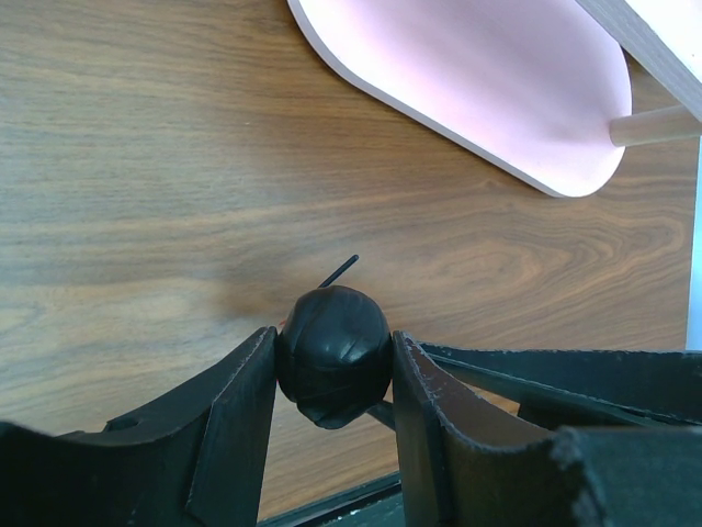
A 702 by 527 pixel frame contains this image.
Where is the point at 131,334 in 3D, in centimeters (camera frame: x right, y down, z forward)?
(-14.4, 4.3, 26.9)

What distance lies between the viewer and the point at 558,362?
5.72 inches

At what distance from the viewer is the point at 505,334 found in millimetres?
434

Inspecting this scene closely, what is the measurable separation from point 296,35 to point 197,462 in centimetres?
30.6

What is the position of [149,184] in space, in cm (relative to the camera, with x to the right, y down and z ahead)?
(-13.0, -5.1, 26.5)

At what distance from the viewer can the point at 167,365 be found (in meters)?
0.281

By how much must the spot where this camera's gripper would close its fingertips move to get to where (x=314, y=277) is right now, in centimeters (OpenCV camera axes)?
(-2.5, -1.7, 17.7)

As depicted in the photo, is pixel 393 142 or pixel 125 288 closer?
pixel 125 288

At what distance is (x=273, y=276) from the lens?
31.0 centimetres

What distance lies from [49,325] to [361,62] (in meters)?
0.259

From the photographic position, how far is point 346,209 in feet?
1.092

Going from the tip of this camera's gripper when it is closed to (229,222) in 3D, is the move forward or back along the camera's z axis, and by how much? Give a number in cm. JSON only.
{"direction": "forward", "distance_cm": 14.3}

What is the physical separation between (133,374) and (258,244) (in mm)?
116

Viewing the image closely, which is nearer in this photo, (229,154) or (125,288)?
(125,288)

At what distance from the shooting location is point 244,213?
295mm

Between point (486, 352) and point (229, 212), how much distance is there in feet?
0.659

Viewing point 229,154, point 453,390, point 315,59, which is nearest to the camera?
point 453,390

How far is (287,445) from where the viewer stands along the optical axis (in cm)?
32.8

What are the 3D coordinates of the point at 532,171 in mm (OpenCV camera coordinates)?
(160, -87, 390)

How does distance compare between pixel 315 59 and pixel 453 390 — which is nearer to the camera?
pixel 453 390

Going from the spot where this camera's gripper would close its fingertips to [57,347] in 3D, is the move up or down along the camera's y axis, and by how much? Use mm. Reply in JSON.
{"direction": "down", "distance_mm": 23}

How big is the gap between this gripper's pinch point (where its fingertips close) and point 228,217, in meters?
0.173

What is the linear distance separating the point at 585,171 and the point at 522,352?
0.345 m

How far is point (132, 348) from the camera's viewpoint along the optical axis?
269 mm

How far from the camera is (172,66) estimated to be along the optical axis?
0.870ft

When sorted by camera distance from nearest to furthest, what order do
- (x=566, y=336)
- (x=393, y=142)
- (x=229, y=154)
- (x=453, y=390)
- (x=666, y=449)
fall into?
(x=666, y=449) → (x=453, y=390) → (x=229, y=154) → (x=393, y=142) → (x=566, y=336)

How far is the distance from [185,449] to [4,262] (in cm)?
24.6
